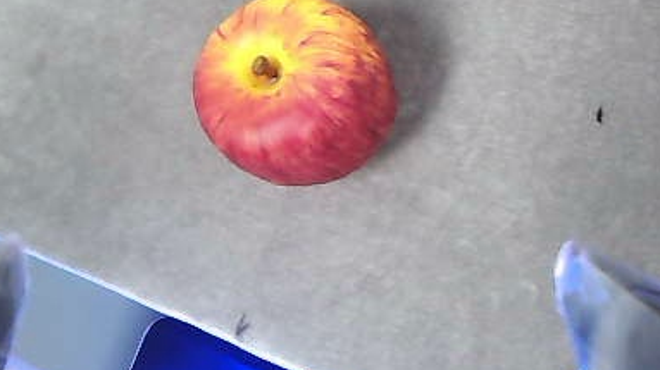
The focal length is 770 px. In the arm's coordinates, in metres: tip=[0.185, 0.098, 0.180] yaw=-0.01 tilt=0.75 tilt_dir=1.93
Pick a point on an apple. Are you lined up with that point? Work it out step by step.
Apple: at (293, 90)
Going straight down, the gripper lands at: (441, 320)
Offset right in the picture: about -0.036 m
Offset up in the picture: about 0.073 m
Picture right, in the arm's axes = (cos(yaw), sin(yaw)) = (cos(-0.01), sin(-0.01)) = (1.000, -0.010)
Picture up, in the arm's axes = (-sin(yaw), cos(yaw)) = (0.010, 1.000)
Move = offset right * picture right + offset up * picture up = -0.036 * (1.000, -0.010) + 0.073 * (0.010, 1.000) = (-0.035, 0.073) m
New position = tip + move = (0.185, 0.098) + (-0.035, 0.073) = (0.150, 0.171) m
Length of the move = sqrt((-0.035)^2 + 0.073^2) = 0.081 m
Lined up (within 0.02 m)? 0.081 >= 0.02, so no
